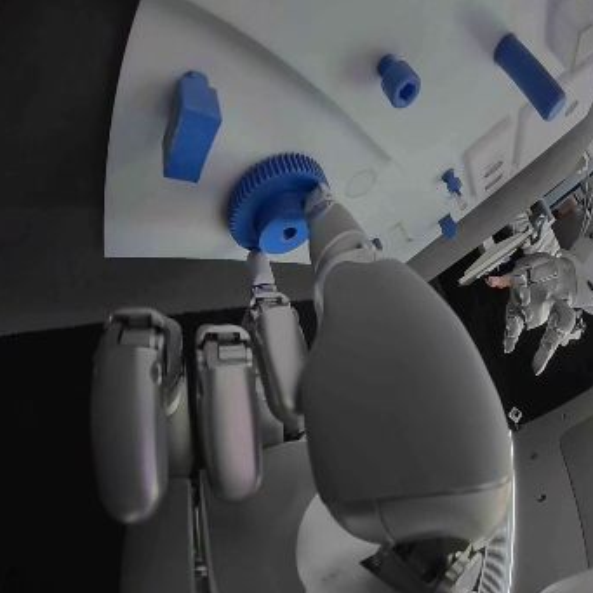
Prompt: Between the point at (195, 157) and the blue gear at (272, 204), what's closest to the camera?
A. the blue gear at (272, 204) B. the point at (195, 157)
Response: B. the point at (195, 157)

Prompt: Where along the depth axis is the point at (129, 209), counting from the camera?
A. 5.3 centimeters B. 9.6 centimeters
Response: B. 9.6 centimeters

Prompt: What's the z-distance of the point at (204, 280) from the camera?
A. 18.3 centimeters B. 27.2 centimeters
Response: A. 18.3 centimeters

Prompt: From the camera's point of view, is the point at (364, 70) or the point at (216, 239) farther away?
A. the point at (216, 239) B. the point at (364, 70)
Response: A. the point at (216, 239)

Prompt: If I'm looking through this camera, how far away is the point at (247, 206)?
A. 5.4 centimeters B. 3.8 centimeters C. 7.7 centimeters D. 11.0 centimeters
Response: D. 11.0 centimeters

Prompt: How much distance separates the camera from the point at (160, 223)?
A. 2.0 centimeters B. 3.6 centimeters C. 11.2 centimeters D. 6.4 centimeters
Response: C. 11.2 centimeters

